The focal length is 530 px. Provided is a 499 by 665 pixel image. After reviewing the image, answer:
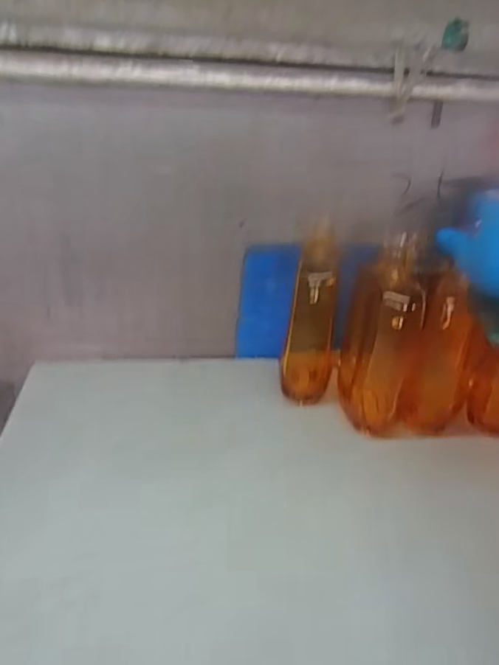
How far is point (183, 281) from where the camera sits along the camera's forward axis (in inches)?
23.97

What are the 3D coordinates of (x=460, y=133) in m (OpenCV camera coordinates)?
(0.227, -0.214, 0.565)

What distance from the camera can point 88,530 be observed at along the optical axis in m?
0.392

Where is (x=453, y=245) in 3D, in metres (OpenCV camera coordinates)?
(0.172, -0.074, 0.443)

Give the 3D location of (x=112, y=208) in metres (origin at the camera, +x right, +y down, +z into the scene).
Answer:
(-0.144, -0.131, 0.553)

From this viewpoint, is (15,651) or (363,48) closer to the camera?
(15,651)

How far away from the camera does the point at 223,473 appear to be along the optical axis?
1.538ft

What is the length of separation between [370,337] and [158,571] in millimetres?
274

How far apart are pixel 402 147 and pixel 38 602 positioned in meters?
0.529

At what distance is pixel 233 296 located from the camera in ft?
2.029

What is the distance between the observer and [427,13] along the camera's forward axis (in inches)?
20.31

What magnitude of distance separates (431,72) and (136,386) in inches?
16.99

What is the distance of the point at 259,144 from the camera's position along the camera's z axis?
0.543 m

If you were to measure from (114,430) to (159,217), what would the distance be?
23.5 cm

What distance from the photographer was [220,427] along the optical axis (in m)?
0.521

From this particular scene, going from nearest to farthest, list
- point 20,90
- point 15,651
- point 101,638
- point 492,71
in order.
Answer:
point 15,651 < point 101,638 < point 20,90 < point 492,71

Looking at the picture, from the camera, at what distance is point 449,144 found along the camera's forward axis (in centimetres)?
57.1

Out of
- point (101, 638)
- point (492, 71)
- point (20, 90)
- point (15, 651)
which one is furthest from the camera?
point (492, 71)

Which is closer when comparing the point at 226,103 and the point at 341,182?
the point at 226,103

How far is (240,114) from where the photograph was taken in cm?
52.3

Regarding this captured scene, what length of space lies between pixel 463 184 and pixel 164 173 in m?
0.335

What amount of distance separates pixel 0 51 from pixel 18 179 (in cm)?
11.3
